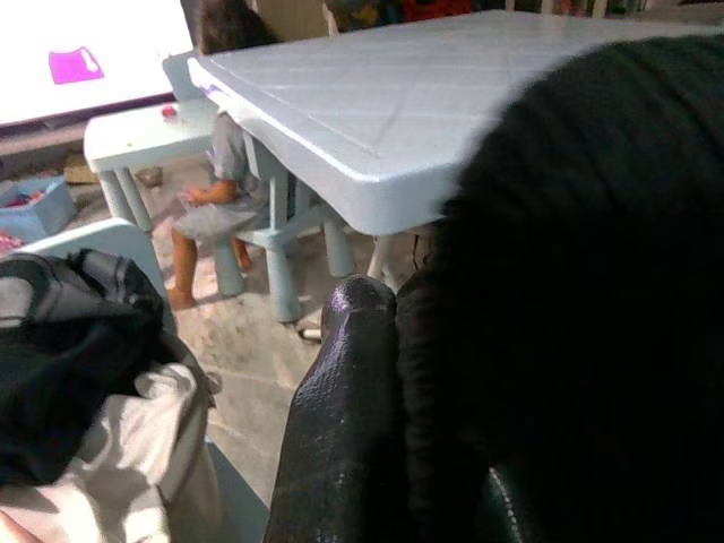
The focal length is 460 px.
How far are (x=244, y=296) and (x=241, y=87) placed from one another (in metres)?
0.842

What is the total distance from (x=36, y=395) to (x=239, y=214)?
908 millimetres

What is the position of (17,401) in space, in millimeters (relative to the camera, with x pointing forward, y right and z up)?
(261, -198, -74)

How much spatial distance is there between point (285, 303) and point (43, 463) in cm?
97.7

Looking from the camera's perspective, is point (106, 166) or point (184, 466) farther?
point (106, 166)

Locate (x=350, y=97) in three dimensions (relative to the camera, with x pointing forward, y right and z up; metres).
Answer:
(0.517, -0.018, 0.193)

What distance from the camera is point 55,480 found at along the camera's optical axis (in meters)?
0.270

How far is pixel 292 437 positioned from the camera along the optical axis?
63 mm

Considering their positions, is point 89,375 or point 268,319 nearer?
point 89,375

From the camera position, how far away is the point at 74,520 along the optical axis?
256mm

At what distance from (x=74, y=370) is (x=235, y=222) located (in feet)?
2.919

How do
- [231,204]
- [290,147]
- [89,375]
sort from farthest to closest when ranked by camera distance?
[231,204] > [290,147] > [89,375]

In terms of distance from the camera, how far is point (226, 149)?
1.040 m

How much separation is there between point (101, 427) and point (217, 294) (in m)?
1.125

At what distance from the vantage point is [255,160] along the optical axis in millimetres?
1039

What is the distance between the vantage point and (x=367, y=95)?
522mm

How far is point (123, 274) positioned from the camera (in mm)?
373

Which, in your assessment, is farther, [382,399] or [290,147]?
[290,147]

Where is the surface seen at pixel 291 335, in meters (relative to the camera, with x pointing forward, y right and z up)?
(1.225, -0.198, -0.173)

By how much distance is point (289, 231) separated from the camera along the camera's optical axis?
45.91 inches

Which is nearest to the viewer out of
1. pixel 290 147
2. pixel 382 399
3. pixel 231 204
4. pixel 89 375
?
pixel 382 399

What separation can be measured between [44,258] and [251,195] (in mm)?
794

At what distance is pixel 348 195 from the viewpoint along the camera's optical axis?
33.0 centimetres
